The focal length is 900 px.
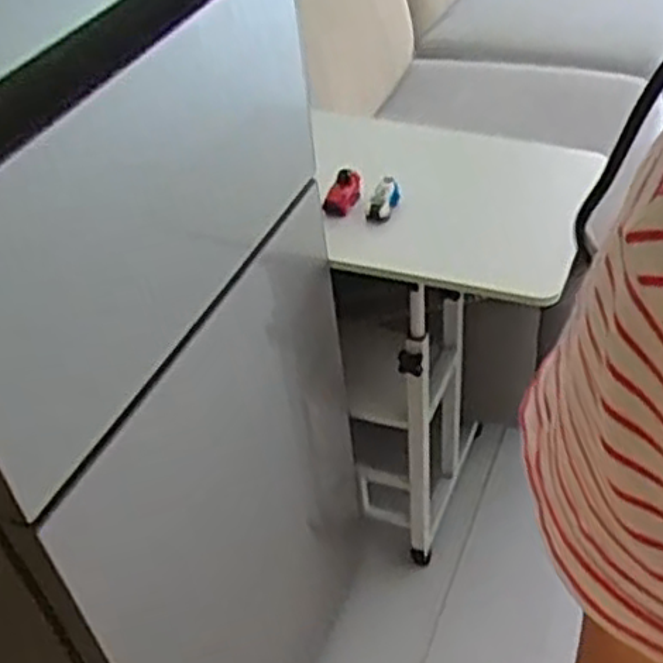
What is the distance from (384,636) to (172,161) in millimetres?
804

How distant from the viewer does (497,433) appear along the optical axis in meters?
1.582

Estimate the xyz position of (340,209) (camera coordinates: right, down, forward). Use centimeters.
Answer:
(1.6, -16.1, 125.6)

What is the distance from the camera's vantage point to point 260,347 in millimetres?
1373

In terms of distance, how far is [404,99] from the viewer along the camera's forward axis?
1.982m

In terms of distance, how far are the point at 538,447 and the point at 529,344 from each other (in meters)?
1.264

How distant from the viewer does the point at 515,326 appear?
1456mm

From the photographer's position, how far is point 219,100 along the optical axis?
94.5cm

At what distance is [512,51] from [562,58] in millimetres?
161

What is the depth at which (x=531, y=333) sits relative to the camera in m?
1.494

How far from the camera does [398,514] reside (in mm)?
1474

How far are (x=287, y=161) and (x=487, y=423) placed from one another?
2.122 ft

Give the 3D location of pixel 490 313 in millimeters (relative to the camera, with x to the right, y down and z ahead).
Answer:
(248, -26, 1393)

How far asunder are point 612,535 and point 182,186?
32.92 inches

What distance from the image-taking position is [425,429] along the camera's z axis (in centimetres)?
134.4

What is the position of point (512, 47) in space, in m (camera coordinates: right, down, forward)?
(0.456, -0.695, 2.311)

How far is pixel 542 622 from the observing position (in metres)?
1.408

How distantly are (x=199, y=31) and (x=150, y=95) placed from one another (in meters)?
0.068
